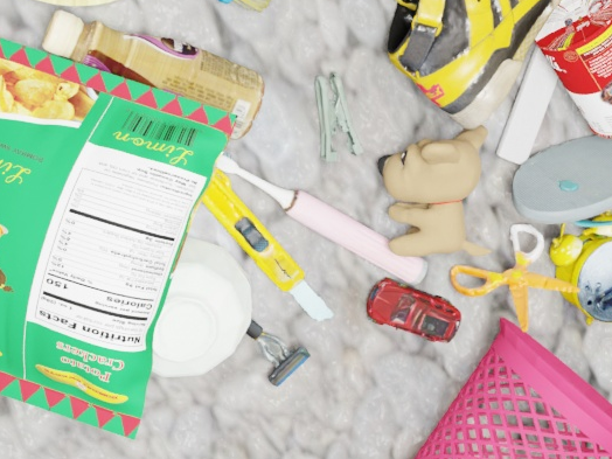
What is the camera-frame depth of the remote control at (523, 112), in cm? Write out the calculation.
Opposite edges: (546, 58), (509, 162)
Actual span across the view ≈ 10.3 cm
Span in pixels = √((546 - 509)² + (162 - 58)²) = 110 px
Focal length ≈ 1070 px
Depth = focal length · actual span / span in pixels = 1070 · 10.3 / 110 = 100.2 cm
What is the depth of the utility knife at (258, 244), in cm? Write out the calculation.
Opposite edges: (209, 181), (321, 320)
Actual span across the view ≈ 15.3 cm
Span in pixels = √((321 - 209)² + (320 - 181)²) = 179 px
Depth = focal length · actual span / span in pixels = 1070 · 15.3 / 179 = 91.5 cm
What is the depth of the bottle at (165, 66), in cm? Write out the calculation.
Opposite edges: (51, 16), (258, 112)
Actual span across the view ≈ 17.7 cm
Span in pixels = √((258 - 51)² + (112 - 16)²) = 228 px
Depth = focal length · actual span / span in pixels = 1070 · 17.7 / 228 = 83.1 cm
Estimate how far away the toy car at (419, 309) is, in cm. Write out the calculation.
Opposite edges: (367, 295), (458, 327)
Actual span across the view ≈ 8.8 cm
Span in pixels = √((458 - 367)² + (327 - 295)²) = 96 px
Depth = focal length · actual span / span in pixels = 1070 · 8.8 / 96 = 98.1 cm
